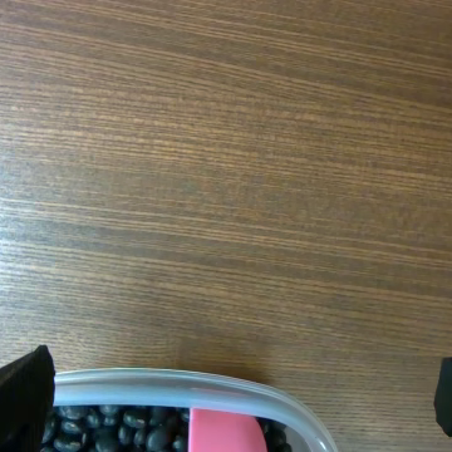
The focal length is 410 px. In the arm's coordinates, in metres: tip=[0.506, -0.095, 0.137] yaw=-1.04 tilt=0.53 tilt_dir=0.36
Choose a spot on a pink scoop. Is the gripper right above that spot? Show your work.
Pink scoop: pixel (224, 432)
Going straight down, the gripper lands at: (228, 306)
Offset right in the picture ≈ -0.004 m
Offset up in the picture ≈ -0.046 m
Picture right, in the arm's axes = (cos(yaw), sin(yaw)) = (cos(-1.04), sin(-1.04)) = (0.506, -0.862)
Picture up, in the arm's axes = (-sin(yaw), cos(yaw)) = (0.862, 0.506)
Move = offset right * picture right + offset up * picture up = -0.004 * (0.506, -0.862) + (-0.046) * (0.862, 0.506) = (-0.042, -0.020) m
Target = tip + move = (0.506, -0.095) + (-0.042, -0.020) = (0.464, -0.115) m
Length of the move = sqrt((-0.042)^2 + (-0.020)^2) = 0.047 m
Lined up (within 0.02 m)? 0.047 >= 0.02, so no
